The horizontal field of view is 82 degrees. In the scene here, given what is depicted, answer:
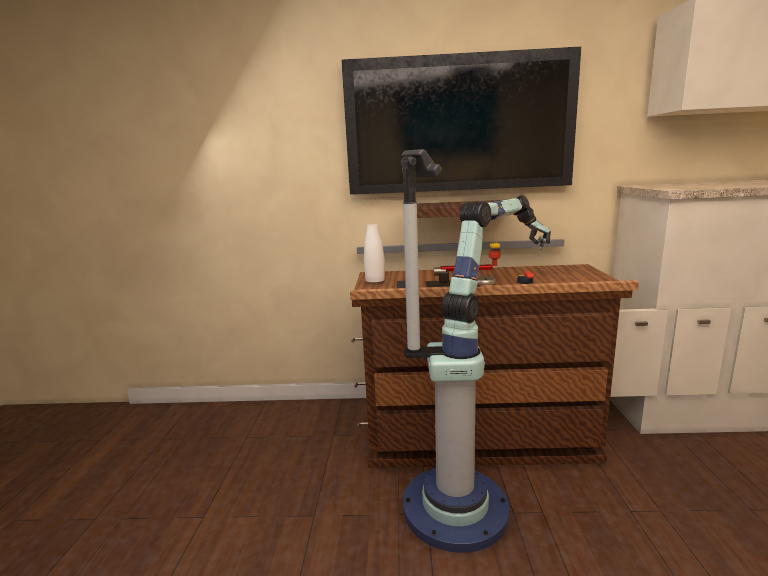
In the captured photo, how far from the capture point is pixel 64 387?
313.8cm

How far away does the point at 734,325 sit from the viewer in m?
2.345

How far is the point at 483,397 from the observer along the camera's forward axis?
2.179 meters

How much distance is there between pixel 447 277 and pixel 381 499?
3.661ft

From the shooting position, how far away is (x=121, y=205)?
2.778 m

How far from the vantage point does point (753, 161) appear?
8.536 ft

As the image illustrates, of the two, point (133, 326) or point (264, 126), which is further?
point (133, 326)

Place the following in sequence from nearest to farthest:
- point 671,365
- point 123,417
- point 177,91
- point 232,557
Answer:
point 232,557, point 671,365, point 177,91, point 123,417

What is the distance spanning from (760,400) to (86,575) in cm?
339.4

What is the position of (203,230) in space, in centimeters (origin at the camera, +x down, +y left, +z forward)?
(-36.3, 114.1, 280.6)

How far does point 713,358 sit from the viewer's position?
7.815ft

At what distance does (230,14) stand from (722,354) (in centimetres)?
326.2

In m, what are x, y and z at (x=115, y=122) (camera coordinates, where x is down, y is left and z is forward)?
(-0.986, 1.599, 2.645)

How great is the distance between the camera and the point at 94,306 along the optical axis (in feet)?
9.730

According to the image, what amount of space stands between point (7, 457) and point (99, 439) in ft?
1.547

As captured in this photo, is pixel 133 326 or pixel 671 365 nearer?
pixel 671 365

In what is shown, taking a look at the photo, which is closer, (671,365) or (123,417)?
(671,365)

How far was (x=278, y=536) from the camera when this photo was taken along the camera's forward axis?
1.940 metres

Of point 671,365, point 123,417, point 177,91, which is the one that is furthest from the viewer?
point 123,417

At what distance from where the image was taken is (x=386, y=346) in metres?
2.121

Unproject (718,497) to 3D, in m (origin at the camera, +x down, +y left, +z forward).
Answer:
(0.966, -1.542, 2.047)

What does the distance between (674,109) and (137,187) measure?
10.034 feet

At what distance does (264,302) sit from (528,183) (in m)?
1.807
